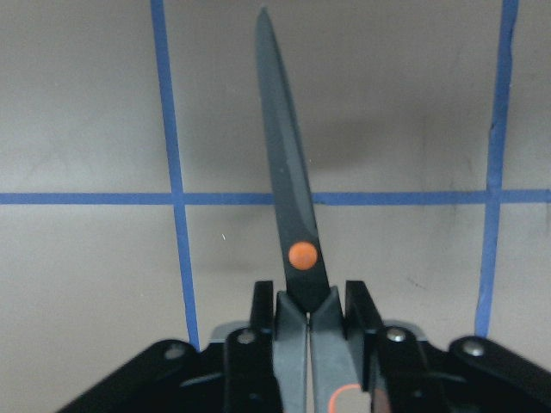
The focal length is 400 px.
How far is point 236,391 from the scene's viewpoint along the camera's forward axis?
8.1 cm

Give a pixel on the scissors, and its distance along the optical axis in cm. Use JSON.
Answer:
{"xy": [288, 188], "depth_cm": 13.5}

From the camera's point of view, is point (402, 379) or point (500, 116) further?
point (500, 116)

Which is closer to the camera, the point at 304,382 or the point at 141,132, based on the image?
the point at 304,382

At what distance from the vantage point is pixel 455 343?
4.19 inches

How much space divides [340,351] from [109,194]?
0.250m

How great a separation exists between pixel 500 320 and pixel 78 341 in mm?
359

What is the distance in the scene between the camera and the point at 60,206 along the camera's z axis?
0.333 meters

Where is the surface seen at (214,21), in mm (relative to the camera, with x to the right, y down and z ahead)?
(-48, -130, 283)

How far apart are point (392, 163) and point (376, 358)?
0.676ft

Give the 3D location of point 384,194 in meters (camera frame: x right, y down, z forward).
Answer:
(0.075, -0.008, 0.298)

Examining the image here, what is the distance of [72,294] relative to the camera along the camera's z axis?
352 mm

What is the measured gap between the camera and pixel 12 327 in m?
0.368

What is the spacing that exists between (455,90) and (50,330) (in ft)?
1.284

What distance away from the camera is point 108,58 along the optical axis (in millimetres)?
298

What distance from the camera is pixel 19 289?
1.173 ft

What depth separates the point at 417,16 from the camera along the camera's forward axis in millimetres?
267

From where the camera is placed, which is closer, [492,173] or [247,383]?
[247,383]
